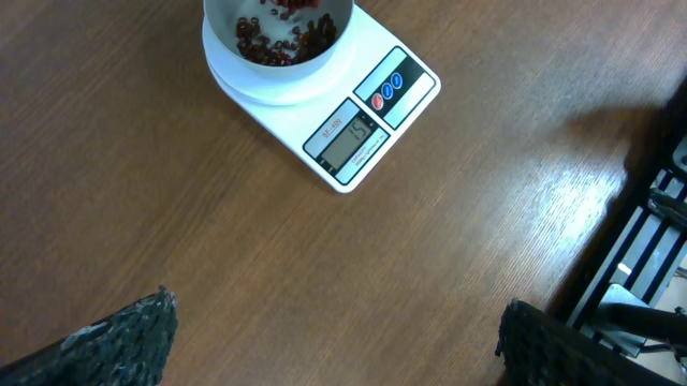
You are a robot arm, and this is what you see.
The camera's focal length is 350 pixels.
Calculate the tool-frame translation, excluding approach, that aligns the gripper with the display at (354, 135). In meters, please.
Right by 0.010 meters / down by 0.024 meters.
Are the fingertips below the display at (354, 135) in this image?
Yes.
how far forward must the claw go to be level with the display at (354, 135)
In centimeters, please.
25.1 centimeters.
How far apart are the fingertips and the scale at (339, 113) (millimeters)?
260 millimeters.
